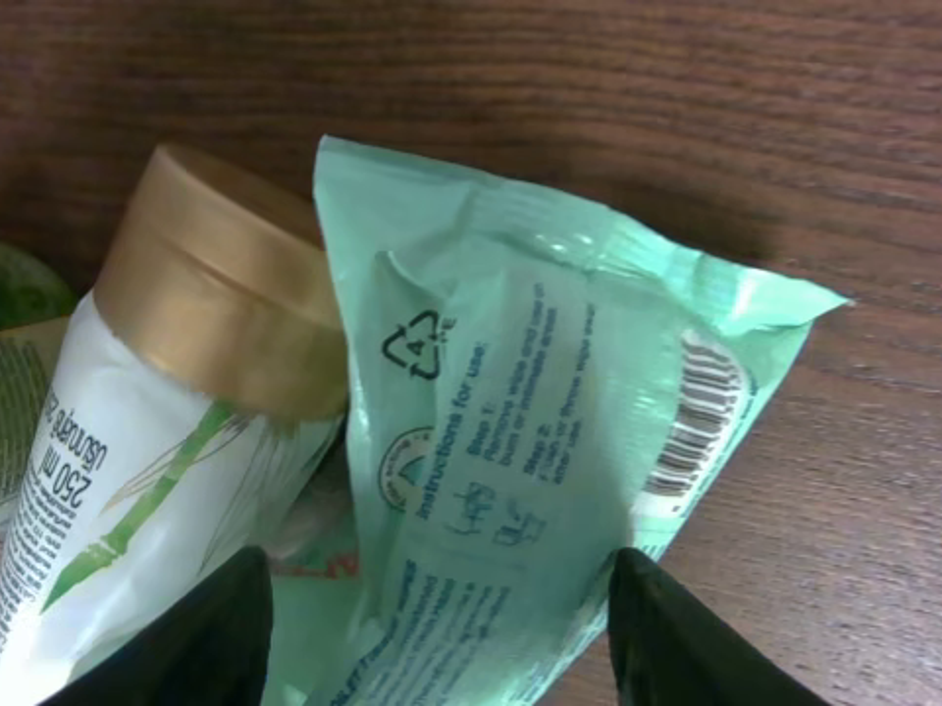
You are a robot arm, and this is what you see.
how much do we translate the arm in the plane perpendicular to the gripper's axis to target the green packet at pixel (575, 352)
0.019 m to the right and 0.037 m up
